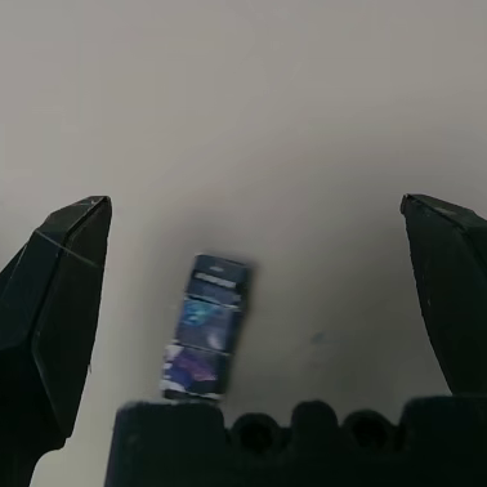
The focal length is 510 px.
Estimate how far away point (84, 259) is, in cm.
10.0
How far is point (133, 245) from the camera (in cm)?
16.8
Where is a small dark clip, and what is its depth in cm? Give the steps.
Location: (204, 325)
Edges: (176, 322), (237, 338)
Span in pixels = sqrt((237 - 176)^2 + (338 - 322)^2) = 63 px
Real span: about 1.8 cm
Depth = focal length * real span / span in pixels = 510 * 1.8 / 63 = 14.6 cm
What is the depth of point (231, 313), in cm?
14.1
